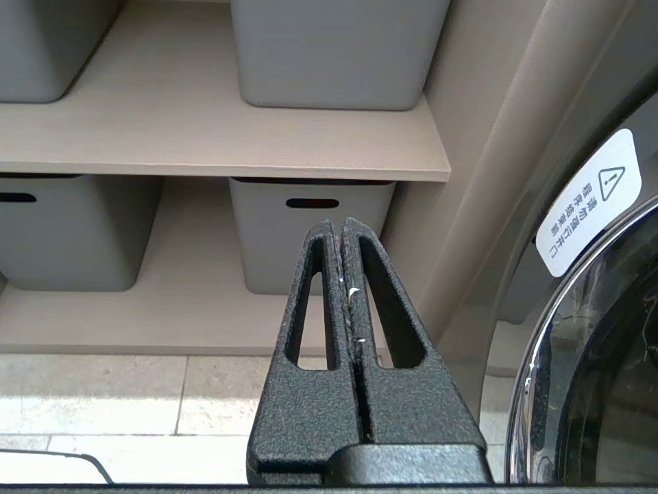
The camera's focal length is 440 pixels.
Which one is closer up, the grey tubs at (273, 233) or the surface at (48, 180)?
surface at (48, 180)
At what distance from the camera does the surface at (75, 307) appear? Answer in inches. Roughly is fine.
31
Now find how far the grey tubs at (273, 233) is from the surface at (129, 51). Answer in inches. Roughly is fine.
14
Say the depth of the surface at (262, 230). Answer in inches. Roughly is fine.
28
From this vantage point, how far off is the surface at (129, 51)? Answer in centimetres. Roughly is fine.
63
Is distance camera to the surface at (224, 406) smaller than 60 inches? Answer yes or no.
Yes.
